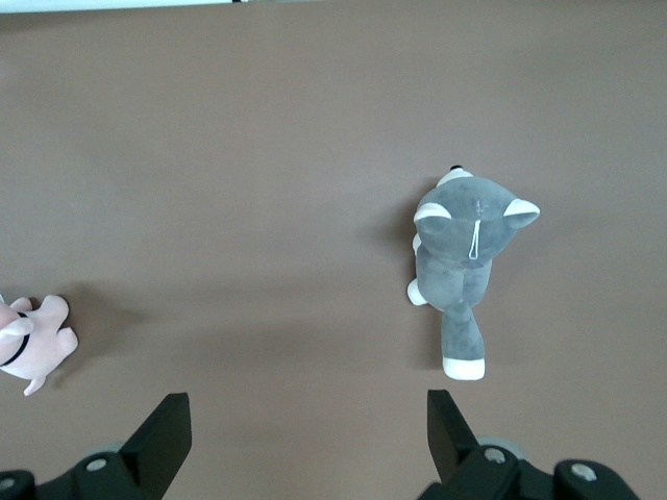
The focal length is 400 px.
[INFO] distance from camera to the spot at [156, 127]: 60.8 cm
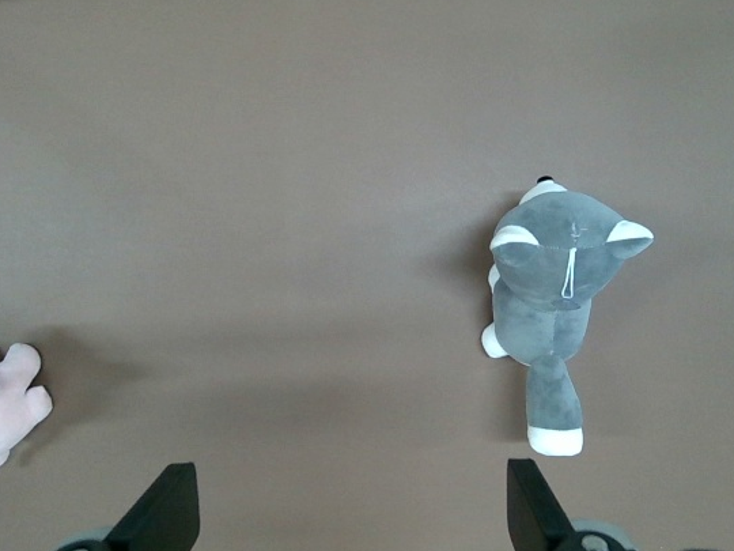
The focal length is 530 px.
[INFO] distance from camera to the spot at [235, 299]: 62.6 cm
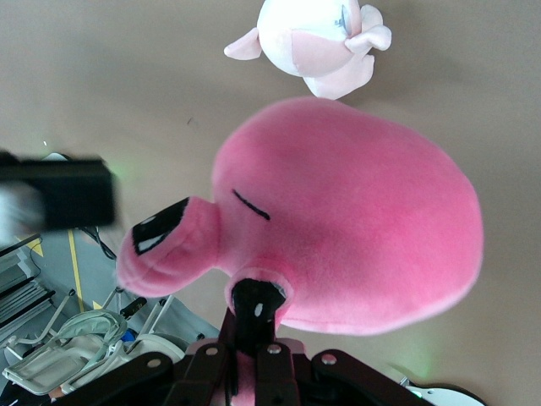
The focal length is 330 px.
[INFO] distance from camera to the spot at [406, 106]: 43.6 cm
